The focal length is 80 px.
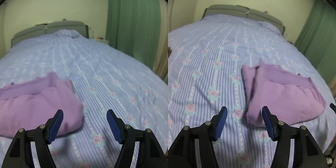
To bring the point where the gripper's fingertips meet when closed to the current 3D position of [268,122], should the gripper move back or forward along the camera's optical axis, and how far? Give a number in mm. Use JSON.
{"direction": "back", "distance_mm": 40}

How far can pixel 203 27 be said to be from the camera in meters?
0.415

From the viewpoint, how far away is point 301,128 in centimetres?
6.5

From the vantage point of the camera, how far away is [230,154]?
0.095 metres

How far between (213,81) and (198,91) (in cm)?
4.1

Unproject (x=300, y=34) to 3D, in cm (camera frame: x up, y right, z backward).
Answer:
(141.5, 141.3, -161.5)

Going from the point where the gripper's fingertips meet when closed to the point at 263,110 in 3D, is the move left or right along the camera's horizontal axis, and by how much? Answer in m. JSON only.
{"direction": "right", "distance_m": 0.030}

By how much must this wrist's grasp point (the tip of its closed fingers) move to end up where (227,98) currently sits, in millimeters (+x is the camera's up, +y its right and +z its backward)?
(12, -38, -31)

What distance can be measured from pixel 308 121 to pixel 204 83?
0.311 m

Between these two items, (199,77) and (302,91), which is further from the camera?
(302,91)

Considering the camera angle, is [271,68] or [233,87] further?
[271,68]

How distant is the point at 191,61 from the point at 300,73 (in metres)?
0.452

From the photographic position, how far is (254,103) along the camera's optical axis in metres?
0.140

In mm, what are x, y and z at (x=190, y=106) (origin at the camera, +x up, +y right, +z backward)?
(-42, -117, -115)

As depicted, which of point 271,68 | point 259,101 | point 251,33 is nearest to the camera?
point 259,101

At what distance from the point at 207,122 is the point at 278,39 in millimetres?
934

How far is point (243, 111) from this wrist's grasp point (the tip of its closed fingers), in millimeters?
28

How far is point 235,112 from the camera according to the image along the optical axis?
14.7cm

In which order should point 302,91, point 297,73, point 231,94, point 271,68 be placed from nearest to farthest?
1. point 231,94
2. point 302,91
3. point 271,68
4. point 297,73

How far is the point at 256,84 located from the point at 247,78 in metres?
0.032

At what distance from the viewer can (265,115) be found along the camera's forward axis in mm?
103

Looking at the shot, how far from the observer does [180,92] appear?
0.379 ft

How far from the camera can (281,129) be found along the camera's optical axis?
7.0cm

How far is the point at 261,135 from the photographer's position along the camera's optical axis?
0.132m

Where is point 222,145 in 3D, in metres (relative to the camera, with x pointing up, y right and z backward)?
(-0.107, -0.050, -0.101)

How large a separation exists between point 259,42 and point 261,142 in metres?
0.441

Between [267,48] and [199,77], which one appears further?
[267,48]
